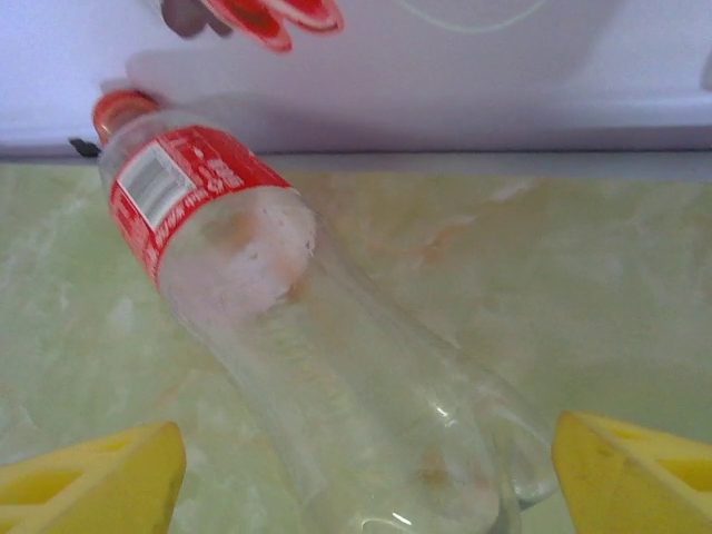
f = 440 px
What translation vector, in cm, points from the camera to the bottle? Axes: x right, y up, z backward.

[1.3, -5.4, -13.7]

